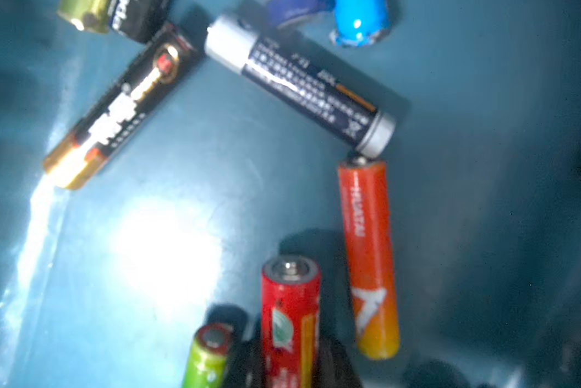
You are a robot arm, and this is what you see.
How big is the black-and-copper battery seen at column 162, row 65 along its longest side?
around 4.3cm

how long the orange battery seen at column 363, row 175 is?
around 4.5cm

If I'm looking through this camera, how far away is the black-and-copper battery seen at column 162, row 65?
around 7.8cm

